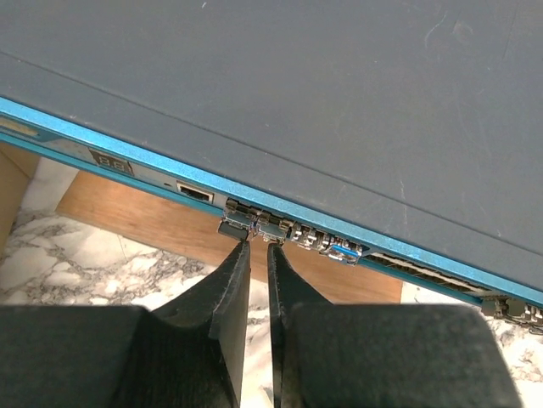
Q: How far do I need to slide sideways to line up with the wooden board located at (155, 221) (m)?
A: Just about 0.138 m to the left.
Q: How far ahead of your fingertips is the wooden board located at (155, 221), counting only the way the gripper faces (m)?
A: I'd say 0.167 m.
